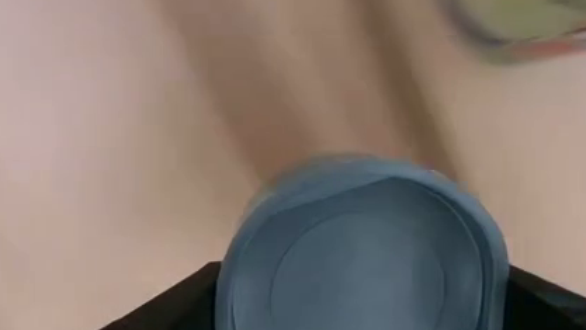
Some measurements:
In the comparison between pixel (107, 278) and pixel (440, 302), the closer to the camera is pixel (440, 302).
Seen from the camera, pixel (40, 219) lies at a depth of 7.1 inches.
The camera is separated from pixel (332, 136) by 7.9 inches.
